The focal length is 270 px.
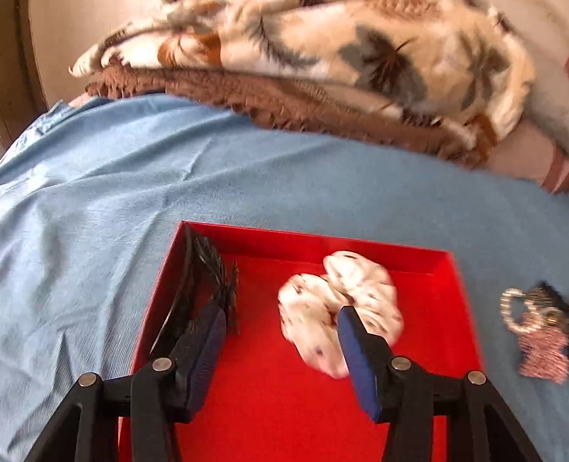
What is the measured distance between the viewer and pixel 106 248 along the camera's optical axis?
0.21 metres

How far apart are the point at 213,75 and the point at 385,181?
0.33 m

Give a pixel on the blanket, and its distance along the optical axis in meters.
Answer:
[328,40], 0.297 meters

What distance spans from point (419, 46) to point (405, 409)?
0.43m

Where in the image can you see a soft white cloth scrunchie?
[341,308]

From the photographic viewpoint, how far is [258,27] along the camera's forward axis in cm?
31.1

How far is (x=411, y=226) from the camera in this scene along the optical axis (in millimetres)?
278

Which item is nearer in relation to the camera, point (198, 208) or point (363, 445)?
point (363, 445)

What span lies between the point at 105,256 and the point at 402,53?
44.2 cm

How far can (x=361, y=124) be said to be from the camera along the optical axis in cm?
38.5

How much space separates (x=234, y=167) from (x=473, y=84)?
0.41 metres

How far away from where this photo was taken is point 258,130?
0.38 metres

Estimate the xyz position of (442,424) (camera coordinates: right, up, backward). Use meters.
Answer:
(0.121, -0.145, -0.134)

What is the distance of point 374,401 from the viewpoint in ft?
0.20

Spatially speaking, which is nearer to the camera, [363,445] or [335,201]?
[363,445]

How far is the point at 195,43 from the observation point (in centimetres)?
30.9

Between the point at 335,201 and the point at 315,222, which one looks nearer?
the point at 315,222

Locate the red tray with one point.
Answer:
(436, 265)

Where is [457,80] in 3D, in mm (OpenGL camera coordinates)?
(272, 242, -304)

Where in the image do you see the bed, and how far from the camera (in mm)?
(90, 213), 235 mm

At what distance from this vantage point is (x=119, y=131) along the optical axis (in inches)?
13.29
